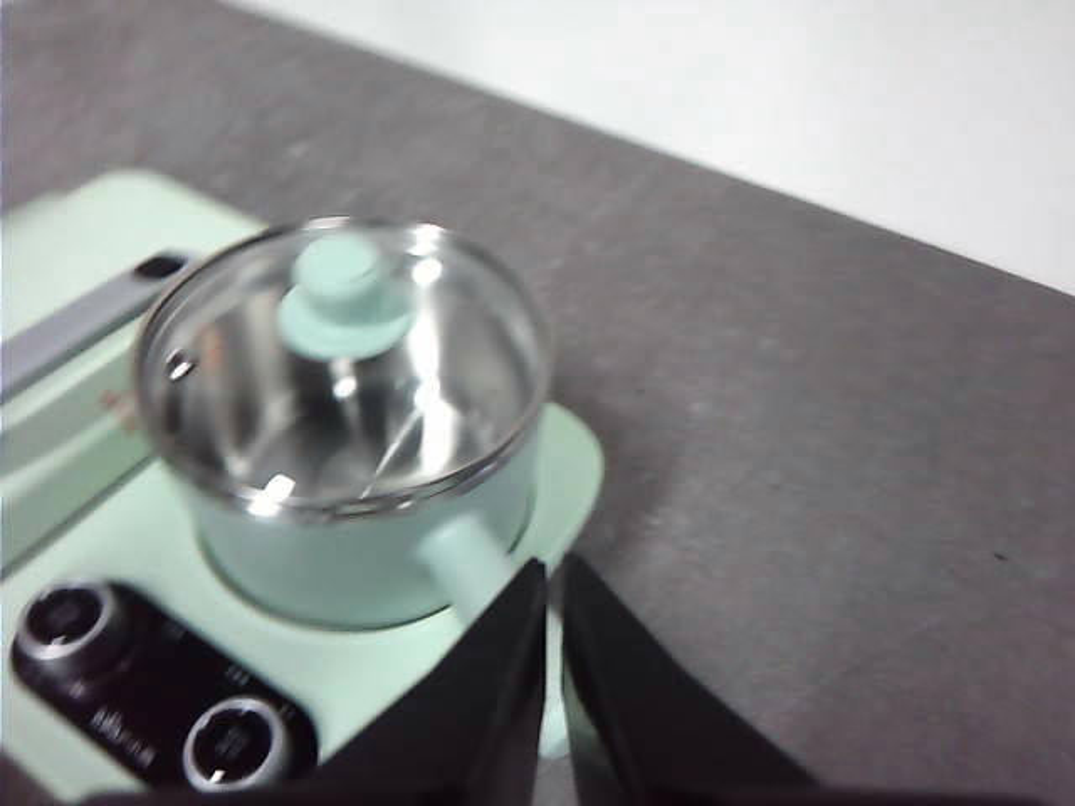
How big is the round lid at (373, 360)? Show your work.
True size ≈ 15.5 cm
Endpoints: (140, 404), (545, 329)
Size in pixels = √((545 - 140)² + (404 - 329)²) = 412 px
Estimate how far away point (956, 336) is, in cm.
56.7
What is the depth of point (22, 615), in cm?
28.5
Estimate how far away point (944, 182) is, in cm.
61.2
